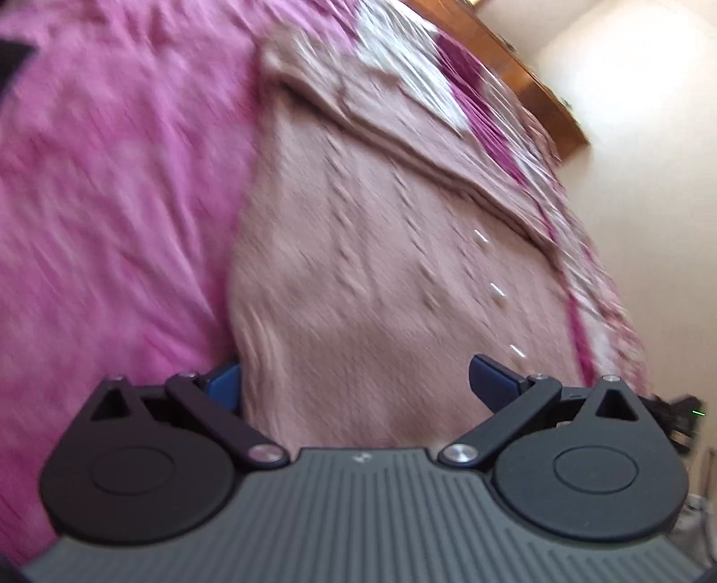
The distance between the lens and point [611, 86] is 174.1 cm.
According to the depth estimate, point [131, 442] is 5.3 cm from the camera.
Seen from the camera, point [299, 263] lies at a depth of 17.5 cm.
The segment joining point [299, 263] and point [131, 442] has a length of 13.1 cm.
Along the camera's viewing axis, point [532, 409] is 7.3 cm out.
